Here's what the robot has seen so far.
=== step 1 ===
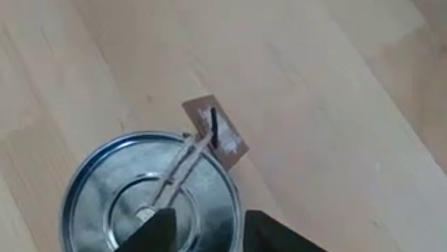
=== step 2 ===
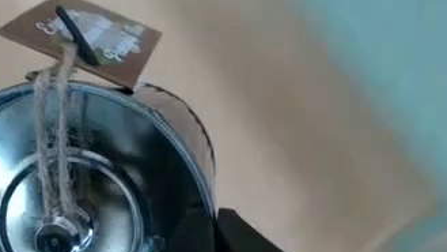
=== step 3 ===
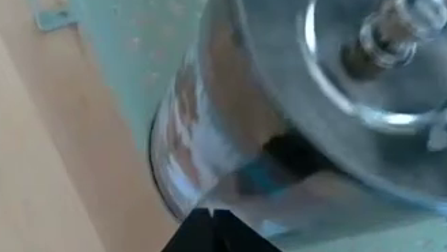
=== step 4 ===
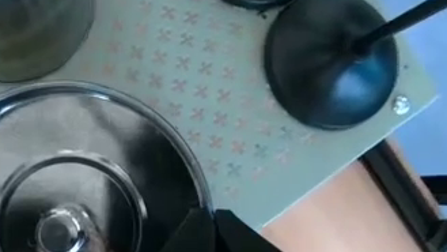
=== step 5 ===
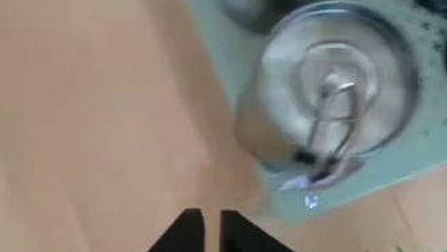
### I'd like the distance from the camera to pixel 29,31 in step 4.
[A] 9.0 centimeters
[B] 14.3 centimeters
B

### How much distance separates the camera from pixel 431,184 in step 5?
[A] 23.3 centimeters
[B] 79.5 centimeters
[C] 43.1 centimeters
C

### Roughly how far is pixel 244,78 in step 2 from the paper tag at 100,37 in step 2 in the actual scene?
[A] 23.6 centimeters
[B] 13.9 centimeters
A

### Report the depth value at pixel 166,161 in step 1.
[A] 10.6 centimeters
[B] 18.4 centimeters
B

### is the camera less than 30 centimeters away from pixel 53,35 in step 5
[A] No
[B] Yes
A

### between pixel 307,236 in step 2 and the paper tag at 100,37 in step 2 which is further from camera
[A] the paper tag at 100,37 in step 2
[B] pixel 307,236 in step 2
B

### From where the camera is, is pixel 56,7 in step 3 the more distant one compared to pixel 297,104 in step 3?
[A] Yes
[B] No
A

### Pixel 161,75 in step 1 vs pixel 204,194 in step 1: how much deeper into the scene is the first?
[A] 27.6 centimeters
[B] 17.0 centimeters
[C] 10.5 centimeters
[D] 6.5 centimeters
C

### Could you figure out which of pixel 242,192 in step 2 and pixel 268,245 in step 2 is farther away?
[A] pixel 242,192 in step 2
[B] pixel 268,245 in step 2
A

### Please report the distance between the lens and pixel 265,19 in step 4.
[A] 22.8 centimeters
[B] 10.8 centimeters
A

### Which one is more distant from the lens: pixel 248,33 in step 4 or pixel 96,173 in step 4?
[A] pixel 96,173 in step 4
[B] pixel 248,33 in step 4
B

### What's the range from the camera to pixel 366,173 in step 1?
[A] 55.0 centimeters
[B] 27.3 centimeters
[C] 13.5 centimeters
B

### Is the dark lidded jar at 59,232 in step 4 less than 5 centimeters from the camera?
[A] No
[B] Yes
A

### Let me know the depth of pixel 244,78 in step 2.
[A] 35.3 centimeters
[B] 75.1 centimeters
A

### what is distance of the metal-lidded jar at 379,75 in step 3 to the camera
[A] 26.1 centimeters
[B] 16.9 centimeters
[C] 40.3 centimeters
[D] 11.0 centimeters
D

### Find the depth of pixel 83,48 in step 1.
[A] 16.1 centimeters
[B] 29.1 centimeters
B

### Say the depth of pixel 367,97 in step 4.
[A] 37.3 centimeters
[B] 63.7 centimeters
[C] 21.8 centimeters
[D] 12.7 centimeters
C

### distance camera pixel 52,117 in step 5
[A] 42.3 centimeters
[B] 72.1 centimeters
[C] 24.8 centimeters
A

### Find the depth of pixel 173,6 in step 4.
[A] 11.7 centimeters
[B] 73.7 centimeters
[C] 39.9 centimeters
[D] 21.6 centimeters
D

